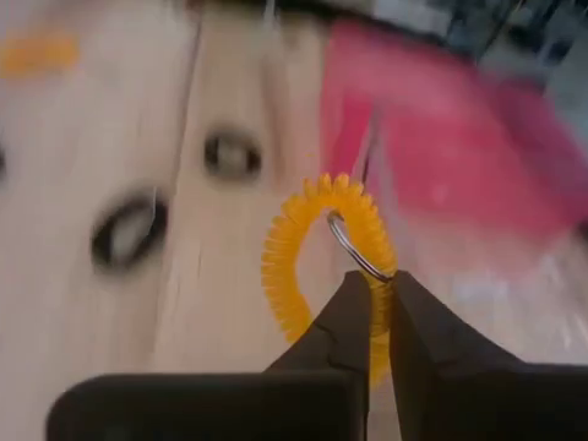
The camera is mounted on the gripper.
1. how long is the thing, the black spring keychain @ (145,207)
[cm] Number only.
5.7
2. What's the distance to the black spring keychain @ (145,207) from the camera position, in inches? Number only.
10.1
